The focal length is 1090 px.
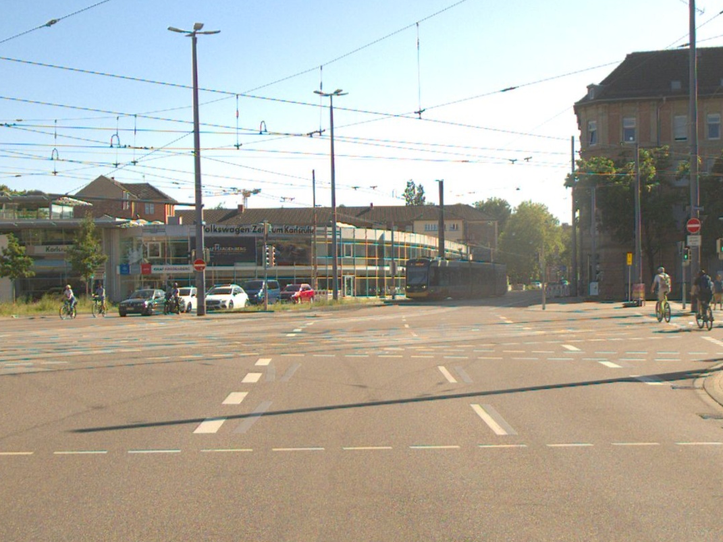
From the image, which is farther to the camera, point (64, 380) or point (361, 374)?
point (361, 374)

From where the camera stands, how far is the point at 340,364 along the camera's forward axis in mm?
20668

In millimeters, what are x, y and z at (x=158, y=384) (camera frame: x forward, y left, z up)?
(17299, 3223, -1715)

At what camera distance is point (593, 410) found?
14190 mm

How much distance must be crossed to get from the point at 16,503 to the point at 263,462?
2554 mm

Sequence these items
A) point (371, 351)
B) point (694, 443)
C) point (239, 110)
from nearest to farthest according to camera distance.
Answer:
1. point (694, 443)
2. point (371, 351)
3. point (239, 110)

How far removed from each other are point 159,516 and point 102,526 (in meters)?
0.41

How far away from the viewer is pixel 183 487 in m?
8.58

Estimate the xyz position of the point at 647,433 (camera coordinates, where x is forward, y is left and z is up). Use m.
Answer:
(11.89, -3.13, -1.69)

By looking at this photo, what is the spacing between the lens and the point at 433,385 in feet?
56.3

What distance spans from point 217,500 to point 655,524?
3093mm

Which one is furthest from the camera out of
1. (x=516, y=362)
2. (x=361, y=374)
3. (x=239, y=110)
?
(x=239, y=110)

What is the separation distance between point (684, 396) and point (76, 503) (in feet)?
33.7

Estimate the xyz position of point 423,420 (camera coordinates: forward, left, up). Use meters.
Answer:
(13.02, -0.74, -1.70)

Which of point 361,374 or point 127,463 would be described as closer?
point 127,463

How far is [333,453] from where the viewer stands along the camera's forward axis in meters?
10.4

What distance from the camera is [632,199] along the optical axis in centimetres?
7893

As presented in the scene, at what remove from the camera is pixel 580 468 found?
31.7 feet

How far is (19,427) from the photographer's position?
12.3 meters

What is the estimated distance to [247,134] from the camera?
29.9 m

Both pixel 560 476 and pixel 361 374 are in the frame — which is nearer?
pixel 560 476

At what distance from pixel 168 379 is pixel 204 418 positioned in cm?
505

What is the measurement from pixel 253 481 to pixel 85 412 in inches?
226
